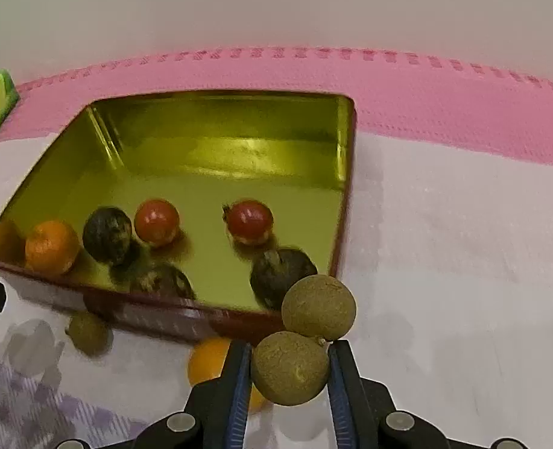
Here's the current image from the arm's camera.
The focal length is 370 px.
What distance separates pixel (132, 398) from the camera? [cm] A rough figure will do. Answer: Its depth is about 18 cm.
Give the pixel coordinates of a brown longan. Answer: (290, 369)
